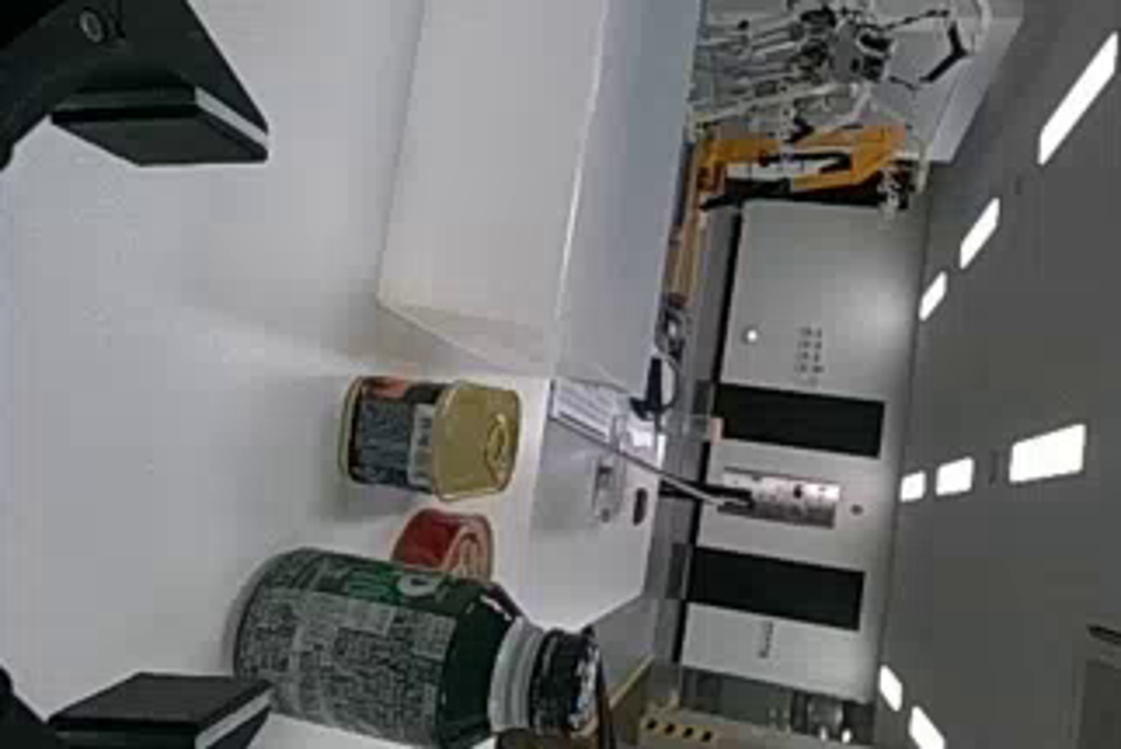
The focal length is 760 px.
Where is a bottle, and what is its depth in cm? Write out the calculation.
Pixel: (398, 653)
Edges: (399, 739), (437, 573)
Apparent size = sqrt((437 - 399)^2 + (739 - 573)^2) = 170 px
Real size: about 6.1 cm
Depth = focal length * real size / apparent size = 760 * 6.1 / 170 = 27.3 cm
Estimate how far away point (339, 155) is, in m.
0.31
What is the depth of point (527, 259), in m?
0.32
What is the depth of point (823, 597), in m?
8.69
